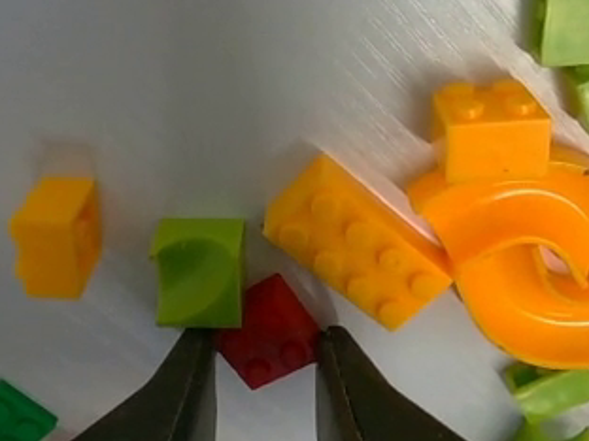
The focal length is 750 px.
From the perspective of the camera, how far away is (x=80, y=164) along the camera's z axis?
132mm

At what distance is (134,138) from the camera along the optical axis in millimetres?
129

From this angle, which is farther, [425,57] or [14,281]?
[14,281]

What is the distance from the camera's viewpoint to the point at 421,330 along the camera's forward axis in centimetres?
14.8

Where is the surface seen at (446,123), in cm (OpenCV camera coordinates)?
(2.3, -1.5, 11.4)

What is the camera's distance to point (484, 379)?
15.4 centimetres

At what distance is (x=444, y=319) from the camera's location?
5.78 inches

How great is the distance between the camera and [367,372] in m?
0.114

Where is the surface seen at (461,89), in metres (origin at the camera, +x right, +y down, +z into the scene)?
(0.027, -0.021, 0.122)

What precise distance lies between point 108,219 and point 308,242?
1.48 inches

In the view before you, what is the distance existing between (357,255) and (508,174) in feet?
0.098

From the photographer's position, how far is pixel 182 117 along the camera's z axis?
12.7 cm

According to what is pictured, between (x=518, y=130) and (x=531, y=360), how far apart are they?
5.0 cm

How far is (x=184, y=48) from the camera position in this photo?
0.398ft

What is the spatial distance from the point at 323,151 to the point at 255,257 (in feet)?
0.082

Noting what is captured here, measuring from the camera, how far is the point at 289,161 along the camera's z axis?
0.131 meters

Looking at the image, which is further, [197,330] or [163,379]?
[197,330]

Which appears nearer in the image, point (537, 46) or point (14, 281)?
point (537, 46)

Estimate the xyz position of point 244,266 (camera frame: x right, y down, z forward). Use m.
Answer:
(-0.009, 0.009, 0.139)

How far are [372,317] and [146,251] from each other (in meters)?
0.044
